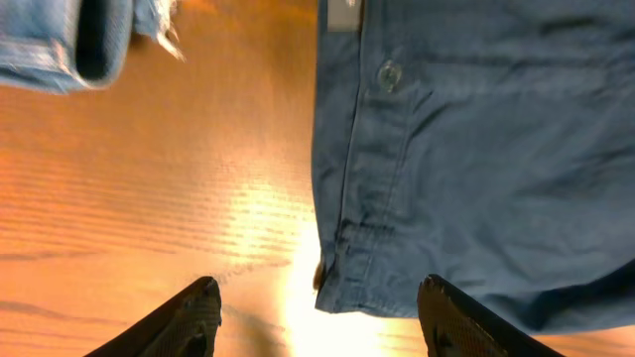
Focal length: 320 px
Measure the straight-line distance from the surface at 280,109 to the surface at 11,229. Answer in a sentence.

The vector from the surface at 280,109 to the surface at 11,229 has a length of 22.4cm.

How far does the camera sit from the surface at 11,229? Answer in a sentence.

The surface at 11,229 appears at a camera distance of 24.2cm.

Depth reading at the surface at 462,298? Answer in a sentence.

Looking through the camera, the surface at 462,298 is about 7.5cm away.

What's the z-distance of the surface at 433,90 from the camera? Answer in a sentence.

The picture puts the surface at 433,90 at a depth of 23.3cm.

Judging from the image, how far is the surface at 433,90 from the surface at 461,19? Answer in a sentence.

The distance of the surface at 433,90 from the surface at 461,19 is about 5.0cm.

If I drew a straight line from the surface at 462,298 to the surface at 196,213, how long would it be? Answer in a sentence.

Between the surface at 462,298 and the surface at 196,213, the distance is 21.5cm.

Guess how far the surface at 461,19 is from the lens. Answer in a sentence.

The distance between the lens and the surface at 461,19 is 22.0cm.

camera to the surface at 196,213 distance pls
Answer in a sentence.

The z-distance from the camera to the surface at 196,213 is 24.8cm.

